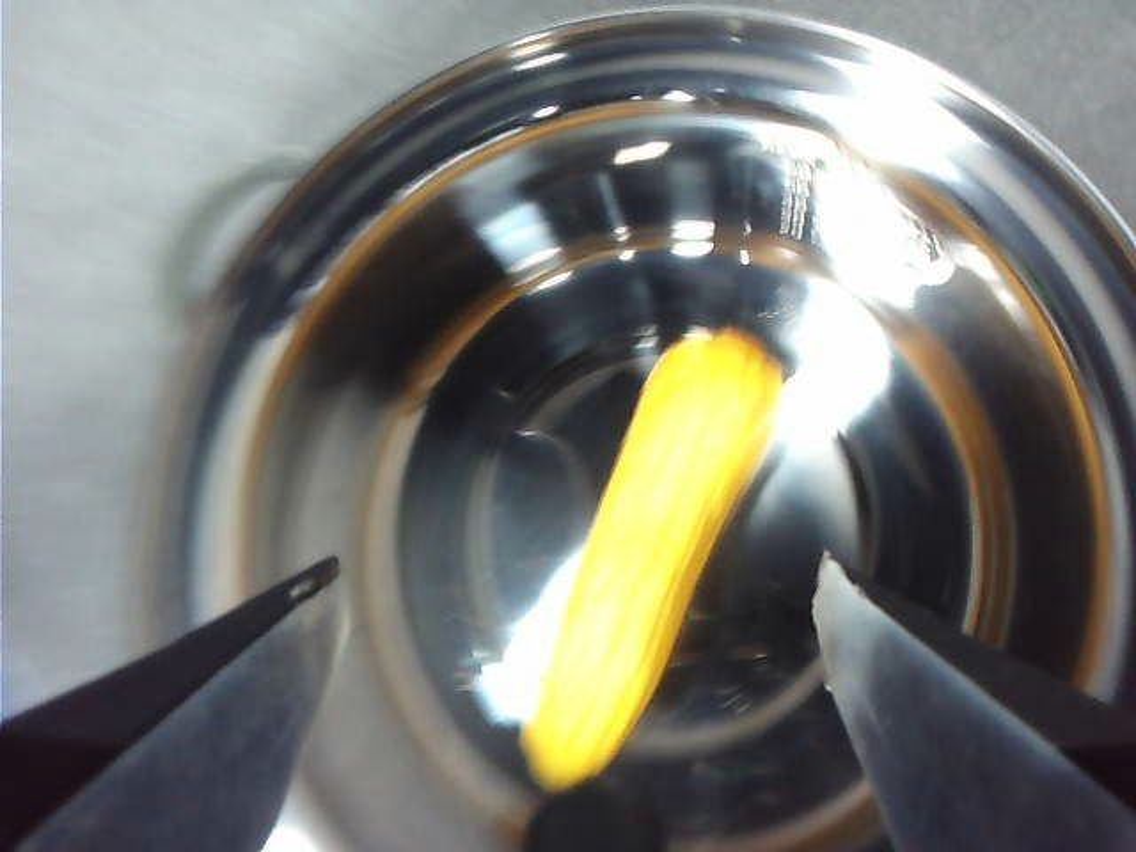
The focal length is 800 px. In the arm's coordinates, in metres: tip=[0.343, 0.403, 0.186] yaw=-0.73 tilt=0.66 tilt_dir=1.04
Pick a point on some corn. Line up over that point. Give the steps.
Corn: pixel (696, 439)
Where the gripper would land: (627, 606)
Error right in the picture ≈ 0.021 m
Error up in the picture ≈ 0.048 m
Picture right, in the arm's axes = (cos(yaw), sin(yaw)) = (cos(-0.73), sin(-0.73)) = (0.745, -0.667)
Picture up, in the arm's axes = (-sin(yaw), cos(yaw)) = (0.667, 0.745)
Move = error right × picture right + error up × picture up = 0.021 × (0.745, -0.667) + 0.048 × (0.667, 0.745) = (0.048, 0.022) m
Target = tip + move = (0.343, 0.403) + (0.048, 0.022) = (0.391, 0.425) m
Distance to move = √(0.048² + 0.022²) = 0.053 m
Lined up already (within 0.02 m)? 0.053 ≥ 0.02, so no
